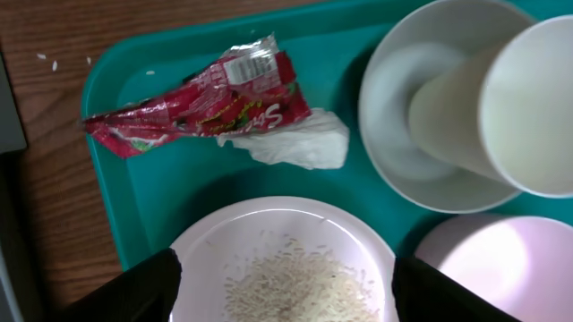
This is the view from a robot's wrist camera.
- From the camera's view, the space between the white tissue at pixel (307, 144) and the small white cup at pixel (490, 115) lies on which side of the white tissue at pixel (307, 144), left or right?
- Right.
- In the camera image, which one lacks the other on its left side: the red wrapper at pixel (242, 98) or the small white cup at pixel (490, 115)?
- The red wrapper.
